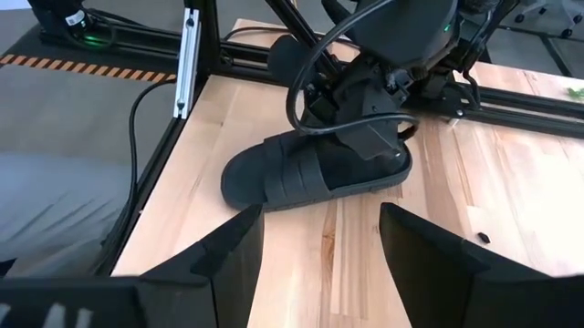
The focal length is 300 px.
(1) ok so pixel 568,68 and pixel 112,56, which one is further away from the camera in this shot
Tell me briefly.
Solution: I think pixel 568,68.
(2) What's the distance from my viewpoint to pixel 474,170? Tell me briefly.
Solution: That's 43.4 cm.
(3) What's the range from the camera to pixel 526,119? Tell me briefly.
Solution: I'd estimate 50.3 cm.
